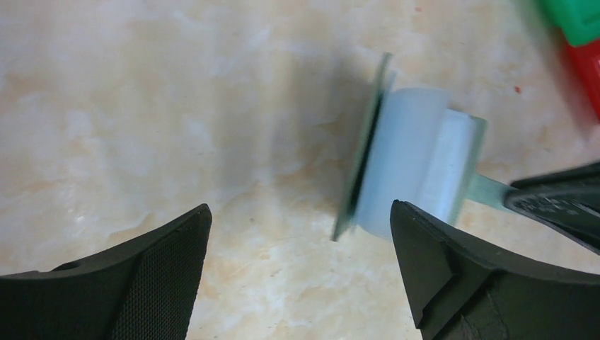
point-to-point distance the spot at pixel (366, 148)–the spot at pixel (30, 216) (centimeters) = 21.7
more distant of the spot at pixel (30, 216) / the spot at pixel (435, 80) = spot at pixel (435, 80)
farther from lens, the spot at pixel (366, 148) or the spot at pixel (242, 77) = spot at pixel (366, 148)
